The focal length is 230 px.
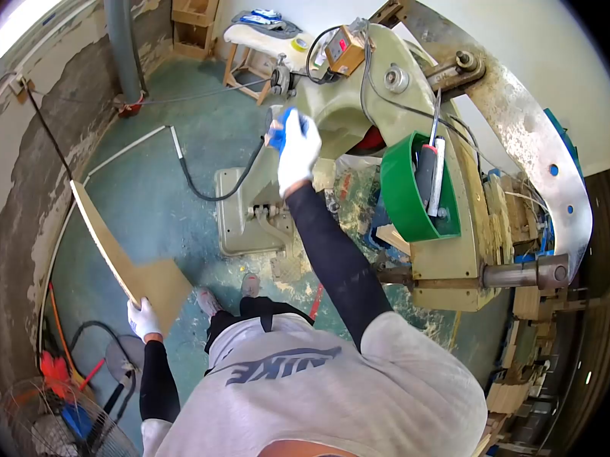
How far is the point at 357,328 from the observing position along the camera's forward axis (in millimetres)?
339

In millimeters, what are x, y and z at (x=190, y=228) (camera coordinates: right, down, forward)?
(-677, 1, 1271)

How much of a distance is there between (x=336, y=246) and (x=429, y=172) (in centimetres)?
18.1

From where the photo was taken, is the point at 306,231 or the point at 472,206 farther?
the point at 306,231

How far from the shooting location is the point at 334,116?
50.8cm

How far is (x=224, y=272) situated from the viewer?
1354 mm

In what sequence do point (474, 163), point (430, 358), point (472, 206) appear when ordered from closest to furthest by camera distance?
1. point (430, 358)
2. point (472, 206)
3. point (474, 163)

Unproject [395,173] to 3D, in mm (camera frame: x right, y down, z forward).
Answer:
(115, -70, 274)

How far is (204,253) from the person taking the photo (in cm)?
128.8

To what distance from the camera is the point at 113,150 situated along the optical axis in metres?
1.10

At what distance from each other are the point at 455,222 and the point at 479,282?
9.1 cm

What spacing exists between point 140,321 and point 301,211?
0.49 metres

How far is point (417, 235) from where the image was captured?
0.884 feet

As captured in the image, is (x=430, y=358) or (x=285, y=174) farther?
(x=285, y=174)

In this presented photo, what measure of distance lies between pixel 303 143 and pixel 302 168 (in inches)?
1.74

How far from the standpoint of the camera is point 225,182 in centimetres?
132.0

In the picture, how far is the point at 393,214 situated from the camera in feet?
0.93

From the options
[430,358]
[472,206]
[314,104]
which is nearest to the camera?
[430,358]

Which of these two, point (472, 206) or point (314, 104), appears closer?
point (472, 206)

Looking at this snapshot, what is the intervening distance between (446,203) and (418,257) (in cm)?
9.9

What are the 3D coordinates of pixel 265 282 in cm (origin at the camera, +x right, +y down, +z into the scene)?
(-24.8, 34.6, 144.1)

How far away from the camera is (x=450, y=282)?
29.5 cm

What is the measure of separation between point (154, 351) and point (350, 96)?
2.374ft
